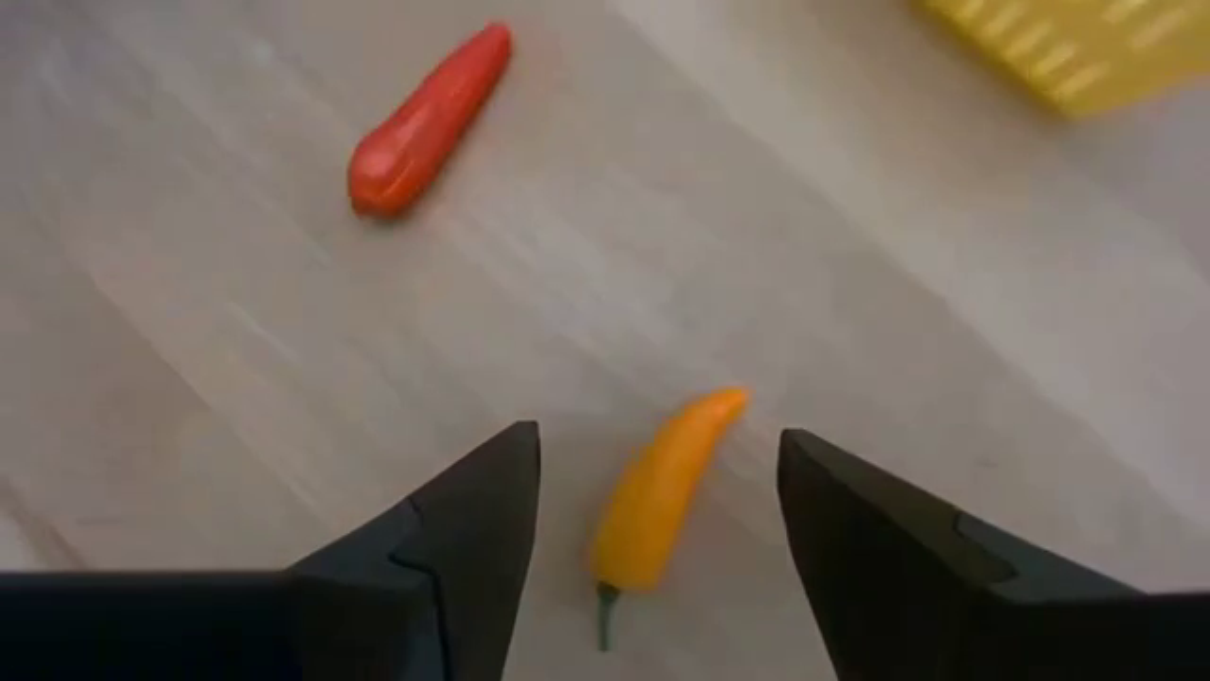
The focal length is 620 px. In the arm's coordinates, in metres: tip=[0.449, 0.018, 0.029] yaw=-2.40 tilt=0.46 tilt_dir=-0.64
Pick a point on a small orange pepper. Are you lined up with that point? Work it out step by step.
Small orange pepper: pixel (660, 496)
Spot straight below the gripper: (666, 439)
Error right in the image: about -0.002 m
Error up in the image: about -0.012 m
Image right, in the arm's axes = (cos(yaw), sin(yaw)) = (cos(-2.40), sin(-2.40)) = (-0.737, -0.675)
Image up, in the arm's axes = (-sin(yaw), cos(yaw)) = (0.675, -0.737)
Move = error right * image right + error up * image up = -0.002 * (-0.737, -0.675) + (-0.012) * (0.675, -0.737) = (-0.007, 0.010) m
Goal = tip + move = (0.449, 0.018) + (-0.007, 0.010) = (0.442, 0.028) m
Distance to move = sqrt((-0.007)^2 + 0.010^2) = 0.012 m
Lined up (within 0.02 m)? 0.012 < 0.02, so yes
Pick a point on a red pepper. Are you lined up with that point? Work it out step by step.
Red pepper: pixel (426, 120)
Spot straight below the gripper: (666, 439)
Error right in the image: about -0.056 m
Error up in the image: about 0.073 m
Image right, in the arm's axes = (cos(yaw), sin(yaw)) = (cos(-2.40), sin(-2.40)) = (-0.737, -0.675)
Image up, in the arm's axes = (-sin(yaw), cos(yaw)) = (0.675, -0.737)
Move = error right * image right + error up * image up = -0.056 * (-0.737, -0.675) + 0.073 * (0.675, -0.737) = (0.091, -0.016) m
Goal = tip + move = (0.449, 0.018) + (0.091, -0.016) = (0.540, 0.002) m
Distance to move = sqrt(0.091^2 + (-0.016)^2) = 0.092 m
Lined up (within 0.02 m)? 0.092 >= 0.02, so no
